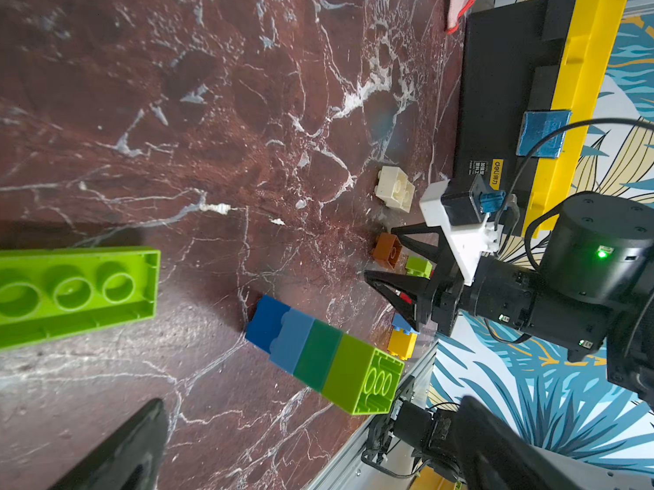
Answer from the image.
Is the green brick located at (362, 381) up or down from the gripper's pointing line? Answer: down
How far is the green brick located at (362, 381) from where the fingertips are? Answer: approx. 55 mm
